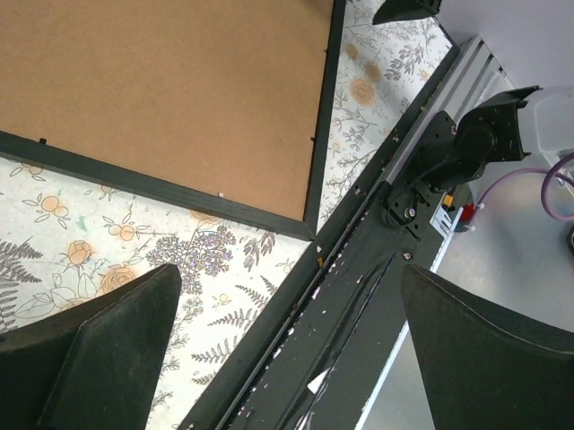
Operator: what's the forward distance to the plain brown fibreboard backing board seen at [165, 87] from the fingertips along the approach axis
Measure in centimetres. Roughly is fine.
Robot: About 24 centimetres
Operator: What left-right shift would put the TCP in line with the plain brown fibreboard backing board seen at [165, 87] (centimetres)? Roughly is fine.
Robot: 12 centimetres left
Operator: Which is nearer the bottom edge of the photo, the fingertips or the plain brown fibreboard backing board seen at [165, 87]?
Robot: The fingertips
